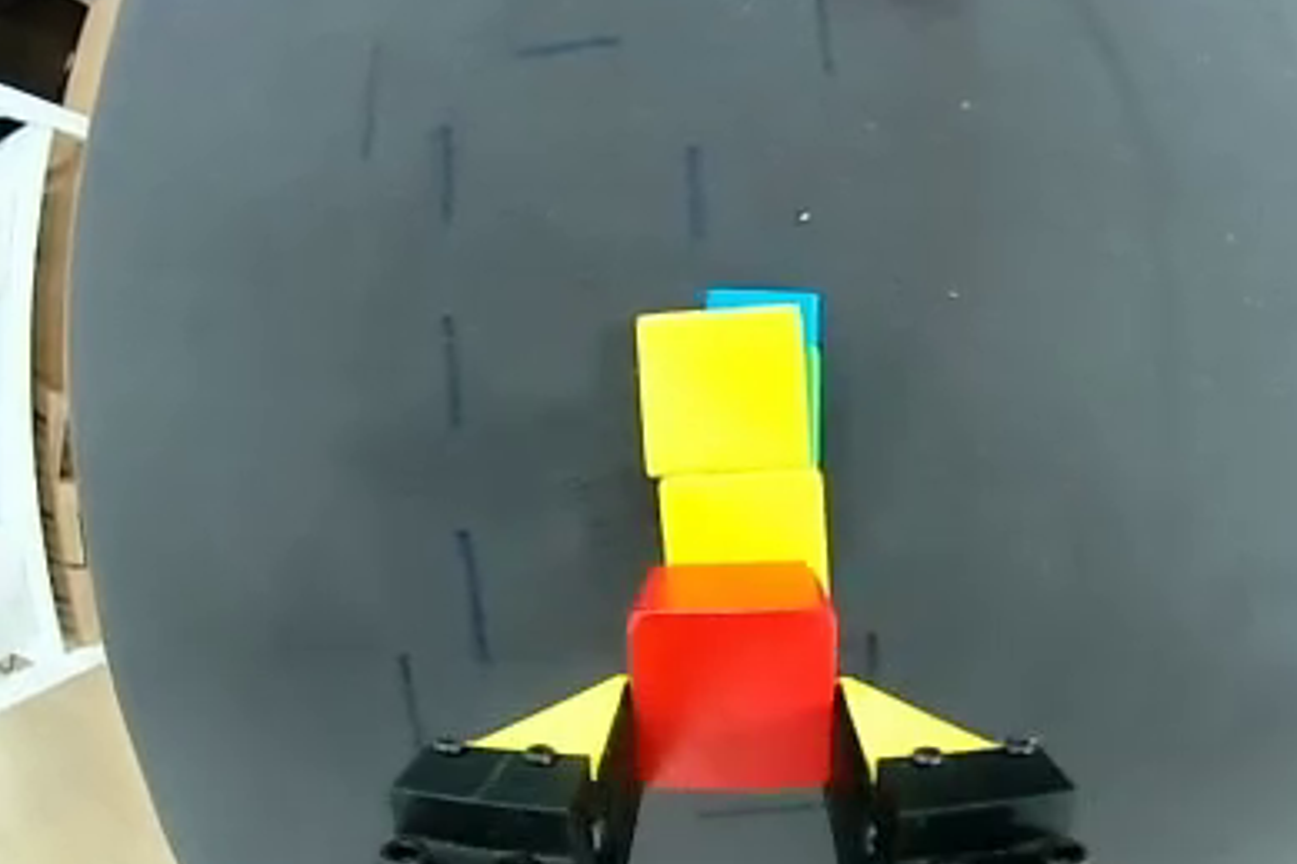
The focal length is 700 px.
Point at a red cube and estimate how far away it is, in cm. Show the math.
Position in the image: (731, 668)
Edge pixels: (628, 678), (838, 678)
Size in the image = 838 - 628 = 210 px
Real size ≈ 3.1 cm
Distance from the camera = focal length * real size / size in the image = 700 * 3.1 / 210 = 10.3 cm
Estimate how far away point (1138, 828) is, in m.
0.223
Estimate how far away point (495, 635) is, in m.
0.220
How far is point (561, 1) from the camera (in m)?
0.210
